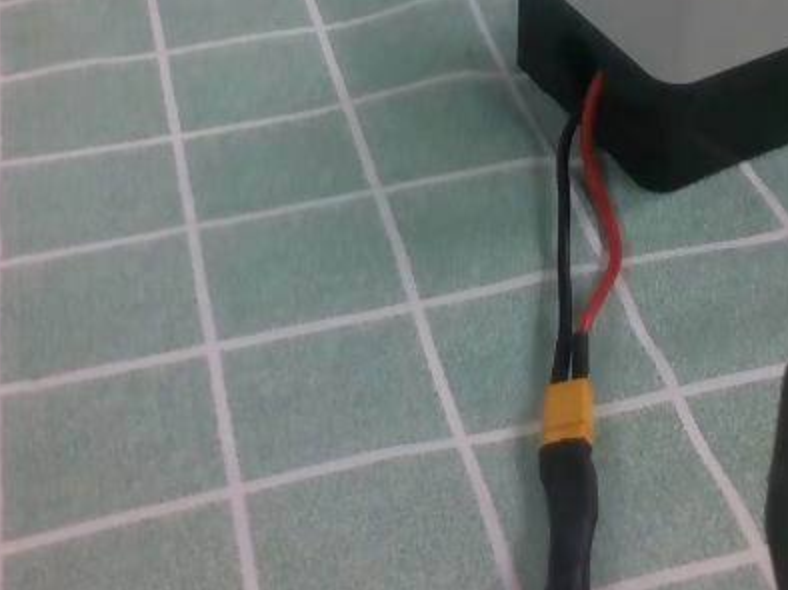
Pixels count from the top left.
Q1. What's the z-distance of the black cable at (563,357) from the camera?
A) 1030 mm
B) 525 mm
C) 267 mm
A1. C

